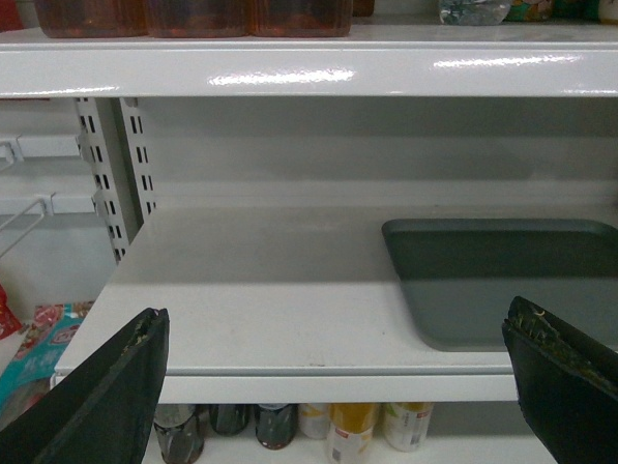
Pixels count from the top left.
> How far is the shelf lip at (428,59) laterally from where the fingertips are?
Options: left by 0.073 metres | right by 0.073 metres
right by 0.073 metres
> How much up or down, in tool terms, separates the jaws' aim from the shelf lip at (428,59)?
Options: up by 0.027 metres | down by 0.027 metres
up by 0.027 metres
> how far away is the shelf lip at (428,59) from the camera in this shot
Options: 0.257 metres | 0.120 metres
0.257 metres
